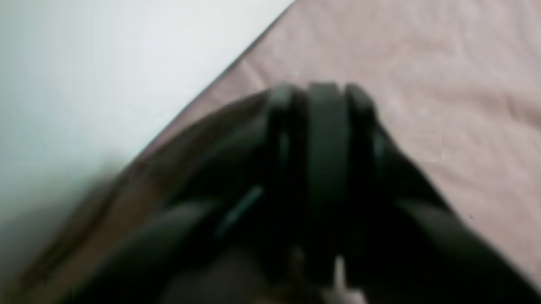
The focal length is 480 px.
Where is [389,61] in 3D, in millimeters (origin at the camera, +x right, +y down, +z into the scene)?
(63, -47, 247)

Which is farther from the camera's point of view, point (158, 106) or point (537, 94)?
point (537, 94)

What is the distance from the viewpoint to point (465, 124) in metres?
0.27

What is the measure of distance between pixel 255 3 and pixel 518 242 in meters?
0.21

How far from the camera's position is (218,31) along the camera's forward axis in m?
0.21

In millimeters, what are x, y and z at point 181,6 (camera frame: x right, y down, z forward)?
(-36, -60, 203)

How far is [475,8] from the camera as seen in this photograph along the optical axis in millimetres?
281

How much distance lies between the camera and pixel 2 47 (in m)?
0.17

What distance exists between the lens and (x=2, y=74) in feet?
0.57

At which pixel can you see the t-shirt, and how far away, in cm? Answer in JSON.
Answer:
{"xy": [486, 88], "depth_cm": 27.9}

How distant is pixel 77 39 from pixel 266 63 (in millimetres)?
76

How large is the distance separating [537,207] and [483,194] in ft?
0.17

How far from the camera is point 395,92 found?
24.7cm

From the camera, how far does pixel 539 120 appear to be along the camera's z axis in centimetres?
30.1

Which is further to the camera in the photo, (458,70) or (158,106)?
(458,70)

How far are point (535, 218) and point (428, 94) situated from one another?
113mm

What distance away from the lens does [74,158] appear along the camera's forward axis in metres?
0.18
